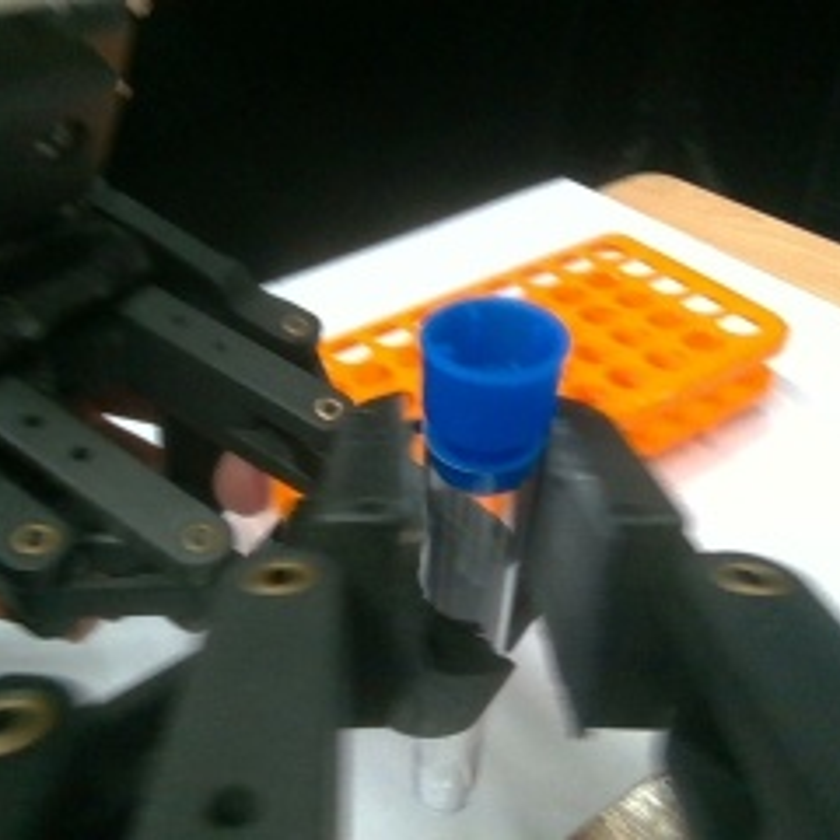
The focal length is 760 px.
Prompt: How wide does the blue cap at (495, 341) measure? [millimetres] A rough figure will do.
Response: 12 mm

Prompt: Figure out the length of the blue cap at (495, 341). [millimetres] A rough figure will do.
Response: 20 mm

